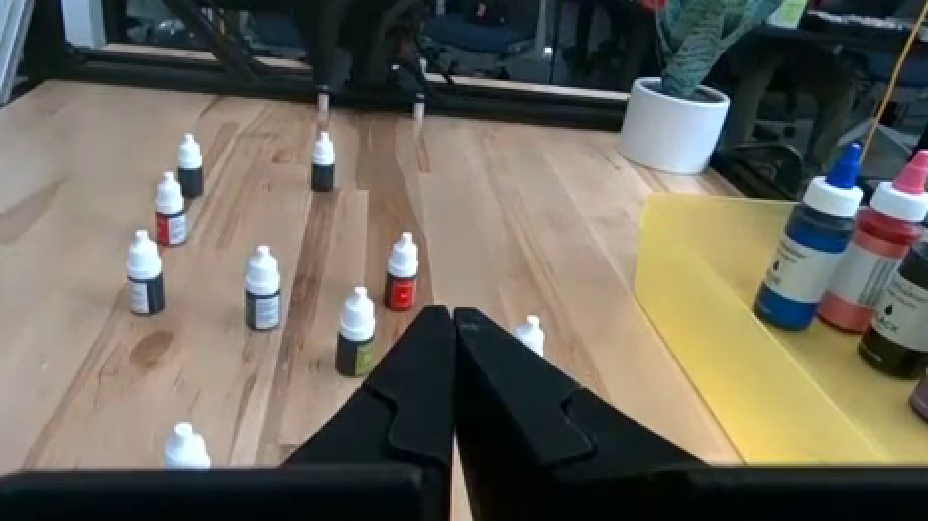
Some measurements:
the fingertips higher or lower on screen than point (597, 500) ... higher
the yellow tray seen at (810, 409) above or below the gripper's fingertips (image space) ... below
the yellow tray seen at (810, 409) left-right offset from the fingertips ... 6.7 inches right
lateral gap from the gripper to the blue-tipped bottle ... 10.3 inches right
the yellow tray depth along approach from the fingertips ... 5.1 inches
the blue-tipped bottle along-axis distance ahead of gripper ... 10.8 inches
